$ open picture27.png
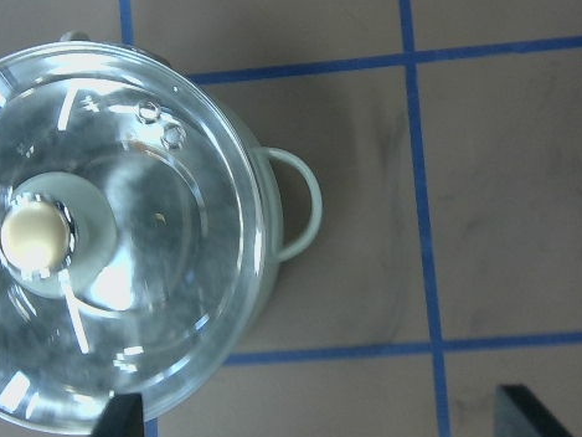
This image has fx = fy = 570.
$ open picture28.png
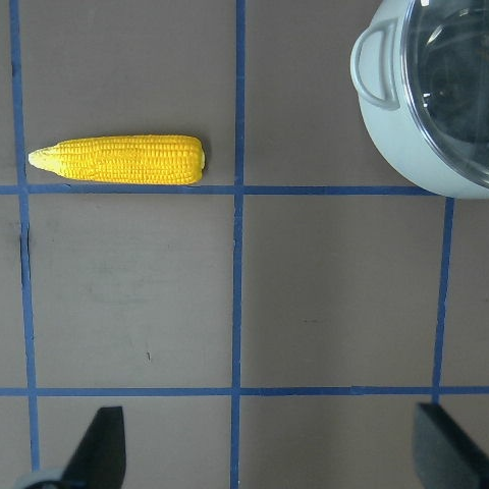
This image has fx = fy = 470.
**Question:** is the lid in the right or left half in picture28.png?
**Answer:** right

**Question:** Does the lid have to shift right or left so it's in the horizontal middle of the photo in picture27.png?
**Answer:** right

